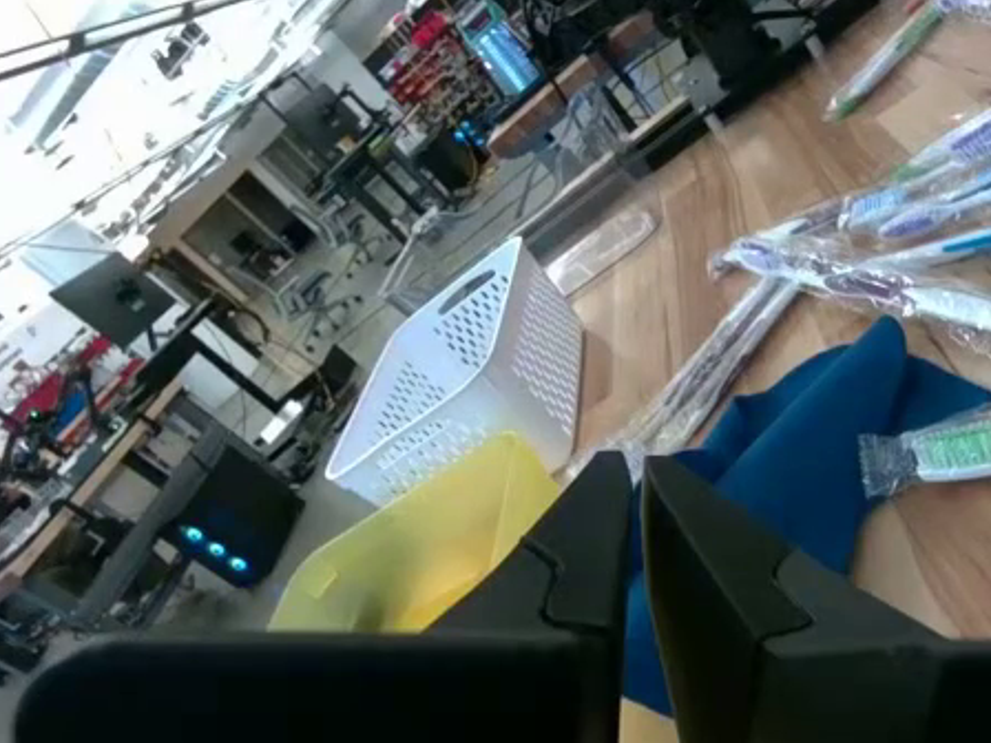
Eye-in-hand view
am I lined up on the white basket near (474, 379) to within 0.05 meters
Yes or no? no
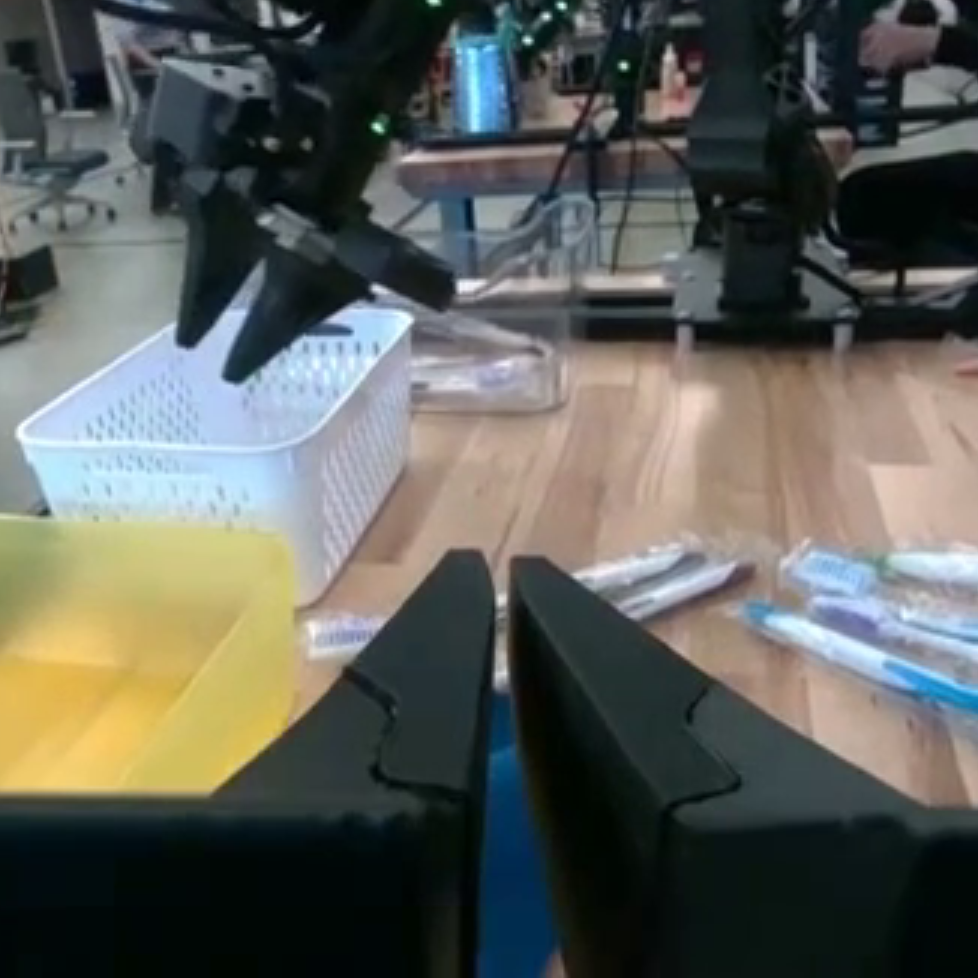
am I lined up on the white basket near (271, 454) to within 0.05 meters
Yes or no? no
